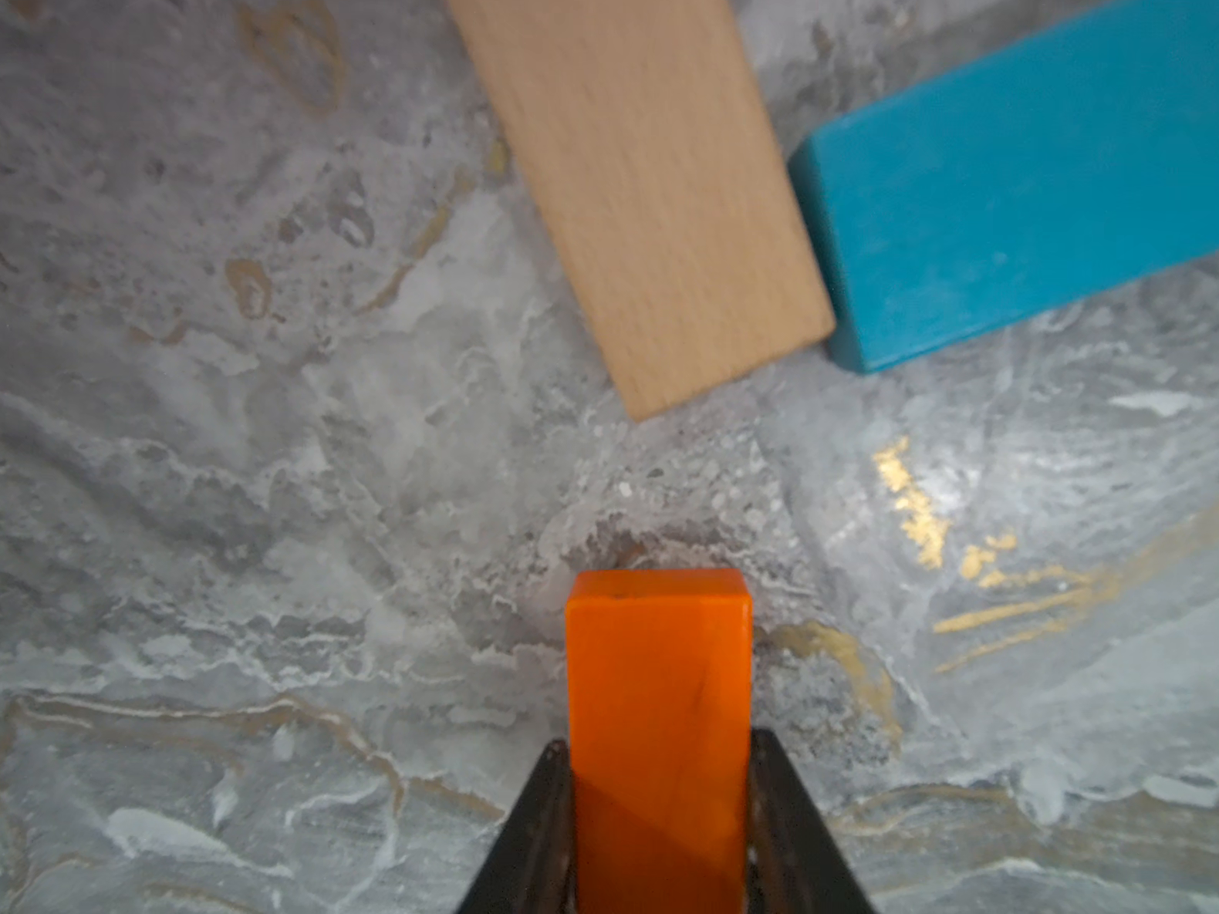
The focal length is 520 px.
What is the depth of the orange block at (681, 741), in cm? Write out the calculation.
True size ≈ 2.8 cm
Opposite edges: (569, 741), (748, 741)
Size in pixels = 748 − 569 = 179 px
Distance = focal length × true size ÷ size in pixels = 520 × 2.8 ÷ 179 = 8.1 cm
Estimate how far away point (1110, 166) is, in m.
0.065
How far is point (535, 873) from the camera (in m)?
0.064
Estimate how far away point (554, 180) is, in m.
0.069
